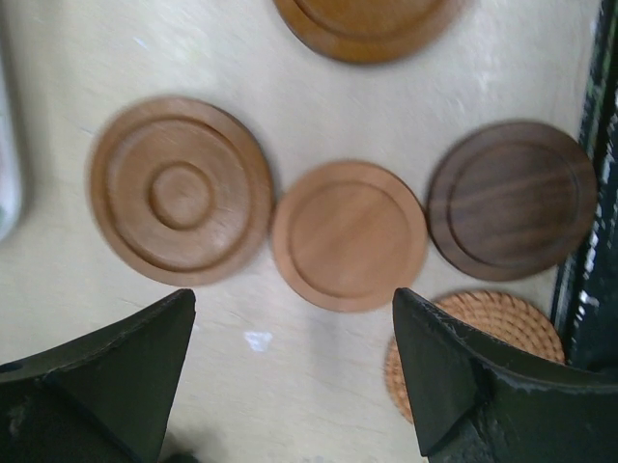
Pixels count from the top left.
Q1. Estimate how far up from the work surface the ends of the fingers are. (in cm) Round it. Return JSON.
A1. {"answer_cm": 8}

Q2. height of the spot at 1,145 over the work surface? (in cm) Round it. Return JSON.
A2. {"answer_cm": 0}

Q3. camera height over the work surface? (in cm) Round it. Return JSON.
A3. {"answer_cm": 22}

